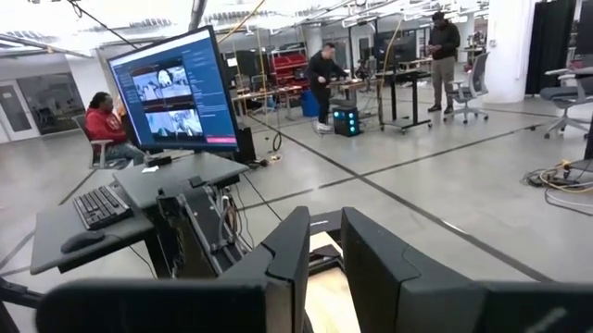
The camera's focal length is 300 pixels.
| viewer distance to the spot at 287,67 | 5.92 metres. |
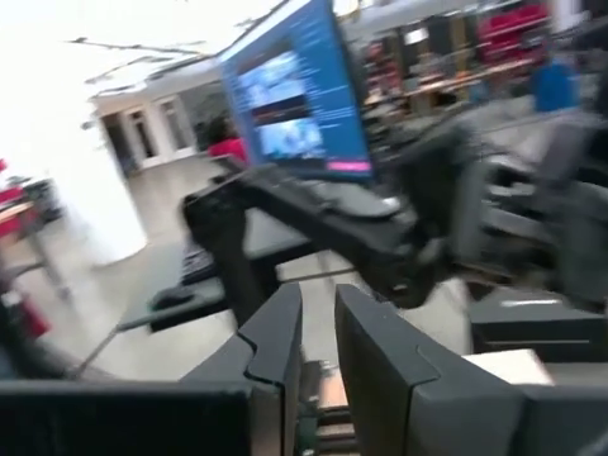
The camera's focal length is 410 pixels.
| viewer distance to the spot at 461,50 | 5.76 metres. |
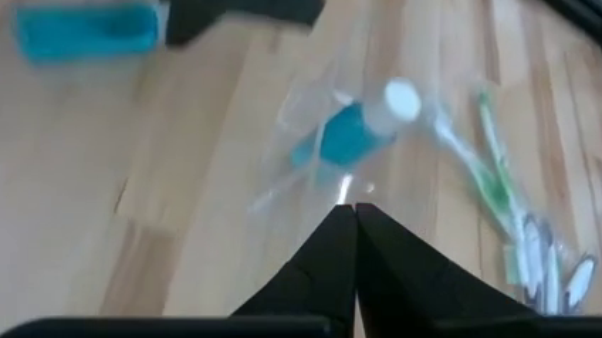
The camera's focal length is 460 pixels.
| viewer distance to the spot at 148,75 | 0.27 metres. |
